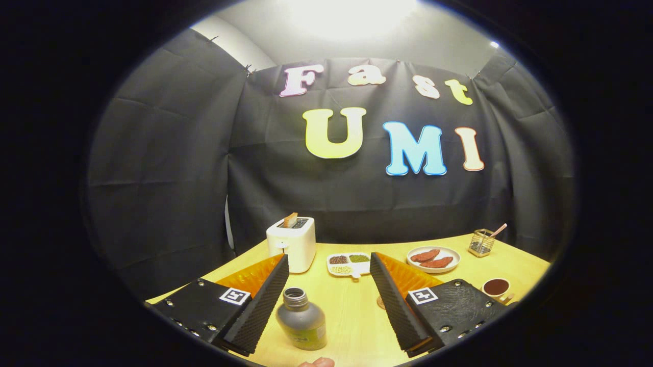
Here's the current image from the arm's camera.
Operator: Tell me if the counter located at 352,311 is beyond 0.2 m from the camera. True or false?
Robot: true
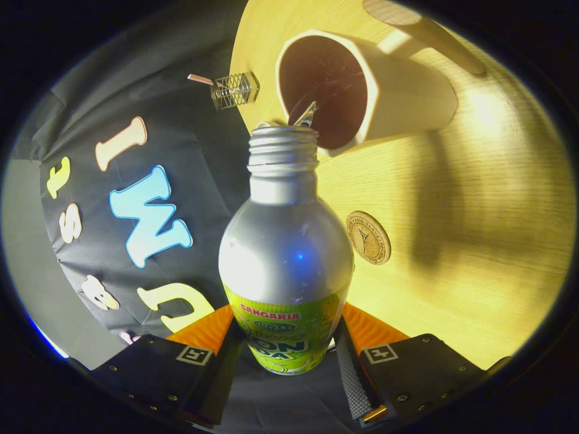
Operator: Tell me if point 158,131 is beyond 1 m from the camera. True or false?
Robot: false
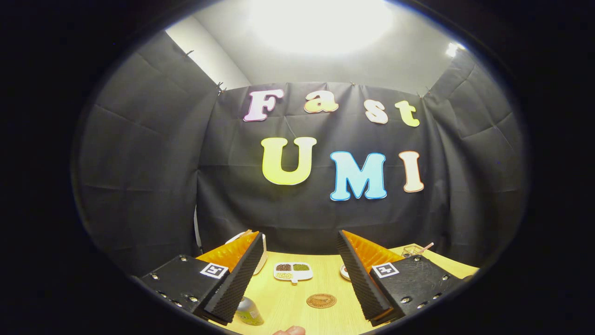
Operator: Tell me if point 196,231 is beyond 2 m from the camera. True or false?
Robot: false
